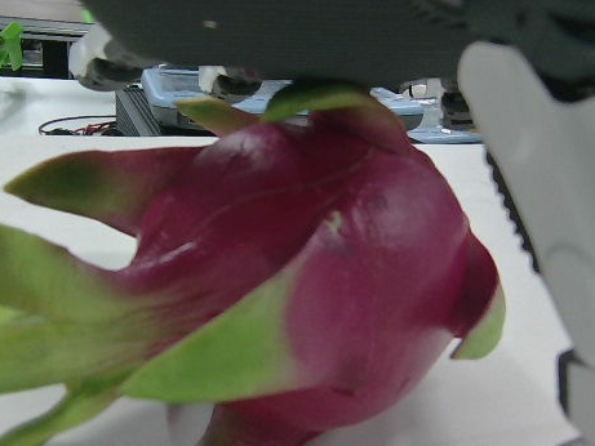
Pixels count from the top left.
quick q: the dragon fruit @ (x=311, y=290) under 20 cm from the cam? yes
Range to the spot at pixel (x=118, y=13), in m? 0.09 m
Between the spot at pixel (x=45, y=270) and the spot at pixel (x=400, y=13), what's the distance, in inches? 3 in
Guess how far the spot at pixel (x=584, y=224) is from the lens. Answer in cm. 7 cm
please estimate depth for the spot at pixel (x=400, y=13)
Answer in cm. 9 cm
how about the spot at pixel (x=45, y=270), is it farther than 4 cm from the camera yes
